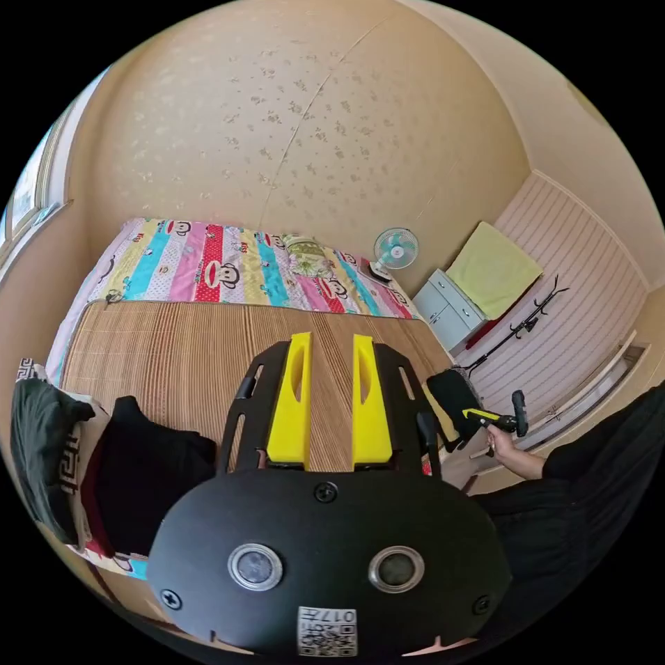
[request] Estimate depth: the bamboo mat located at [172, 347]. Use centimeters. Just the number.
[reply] 50.4
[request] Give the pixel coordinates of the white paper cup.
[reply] Not visible.
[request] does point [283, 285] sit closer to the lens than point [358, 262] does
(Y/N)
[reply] Y.
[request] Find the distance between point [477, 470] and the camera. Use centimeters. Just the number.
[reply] 143.2
